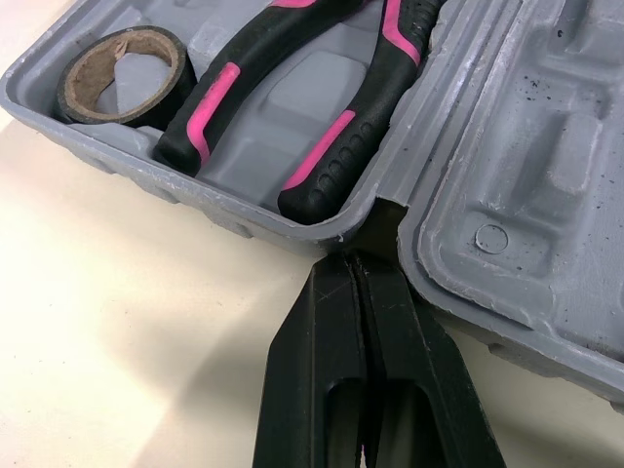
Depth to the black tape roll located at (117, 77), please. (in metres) It's 0.125 metres away.
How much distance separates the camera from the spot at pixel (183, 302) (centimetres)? Around 9.9 centimetres.
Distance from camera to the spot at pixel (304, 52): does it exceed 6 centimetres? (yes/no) Yes.
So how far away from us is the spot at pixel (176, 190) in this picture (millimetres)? 95 millimetres, roughly.
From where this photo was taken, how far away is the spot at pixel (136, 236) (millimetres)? 107 millimetres from the camera.
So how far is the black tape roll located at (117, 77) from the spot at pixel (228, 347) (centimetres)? It's about 9.6 centimetres.
